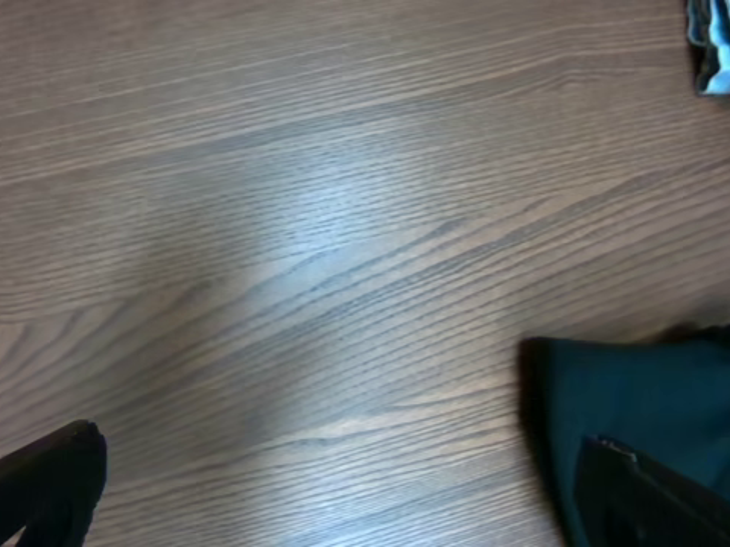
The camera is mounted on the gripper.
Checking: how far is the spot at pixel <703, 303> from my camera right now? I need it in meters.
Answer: ~0.412 metres.
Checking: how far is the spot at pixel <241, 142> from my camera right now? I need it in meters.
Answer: ~0.337 metres.
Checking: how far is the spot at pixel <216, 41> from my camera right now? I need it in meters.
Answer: ~0.333 metres.
